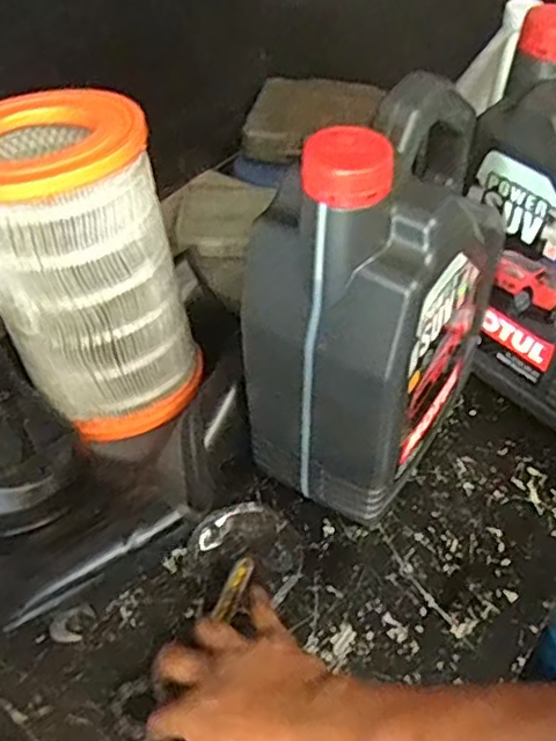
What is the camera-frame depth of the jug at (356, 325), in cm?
58.2
